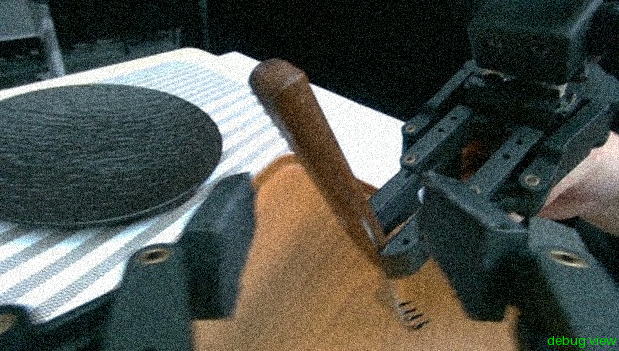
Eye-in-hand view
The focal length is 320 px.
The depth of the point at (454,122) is 16.9 cm.
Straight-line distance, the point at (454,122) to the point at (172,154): 25.6 cm.
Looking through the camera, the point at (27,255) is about 21.3 cm away.
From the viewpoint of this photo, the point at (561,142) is 13.4 cm away.
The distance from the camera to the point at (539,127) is 14.8 cm.
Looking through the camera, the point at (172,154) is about 31.2 cm away.
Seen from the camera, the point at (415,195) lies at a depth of 15.8 cm.
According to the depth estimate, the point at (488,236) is 6.8 cm from the camera.
